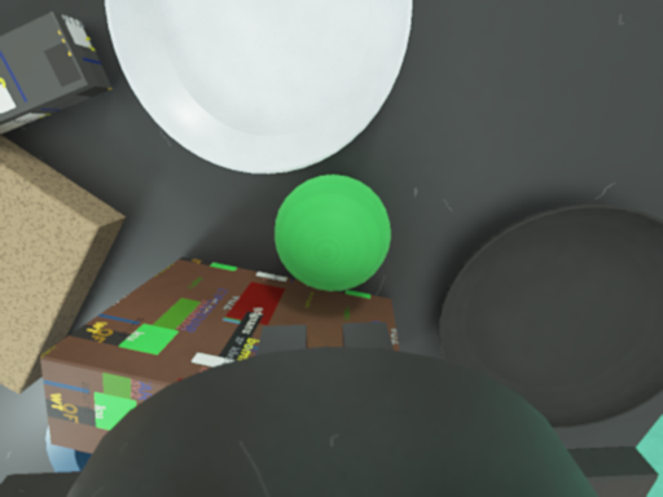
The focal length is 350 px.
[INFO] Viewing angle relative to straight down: 19 degrees
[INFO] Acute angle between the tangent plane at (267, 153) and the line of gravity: 50 degrees
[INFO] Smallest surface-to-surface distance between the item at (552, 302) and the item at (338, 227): 4.3 cm
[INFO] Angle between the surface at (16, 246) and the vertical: 90 degrees
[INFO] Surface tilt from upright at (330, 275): 64 degrees
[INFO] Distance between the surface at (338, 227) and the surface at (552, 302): 14.3 cm
